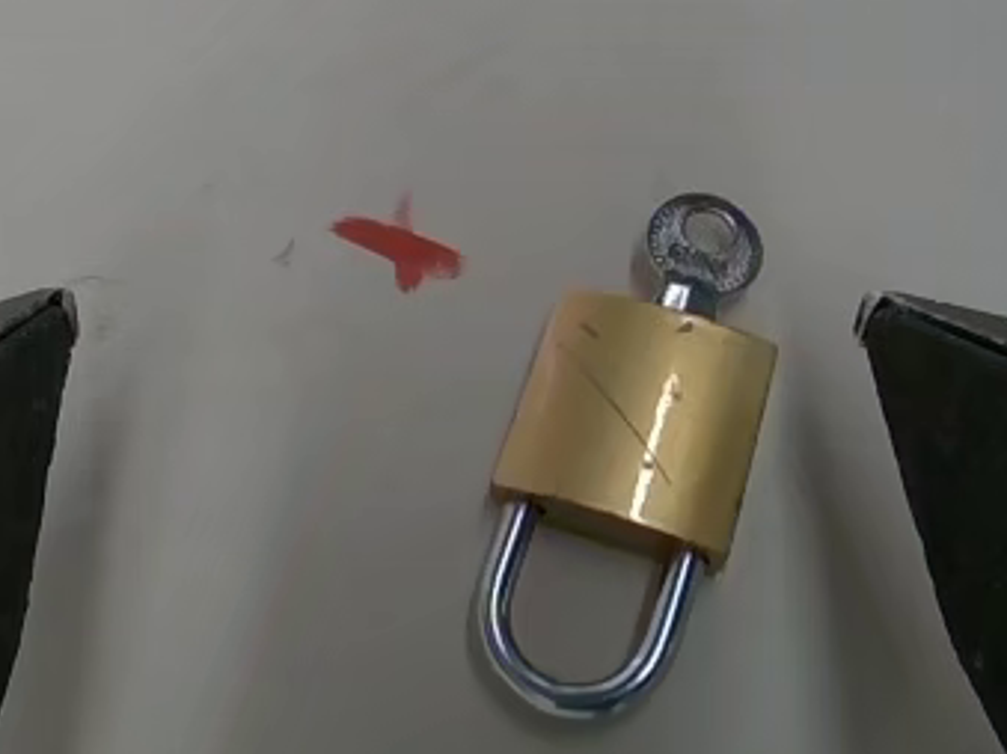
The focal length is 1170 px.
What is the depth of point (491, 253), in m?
0.124
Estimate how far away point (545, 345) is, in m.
0.116
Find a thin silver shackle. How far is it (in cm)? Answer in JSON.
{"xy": [705, 241], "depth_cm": 12.0}
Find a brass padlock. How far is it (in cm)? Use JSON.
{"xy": [634, 434], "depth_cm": 10.7}
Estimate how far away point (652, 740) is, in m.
0.099
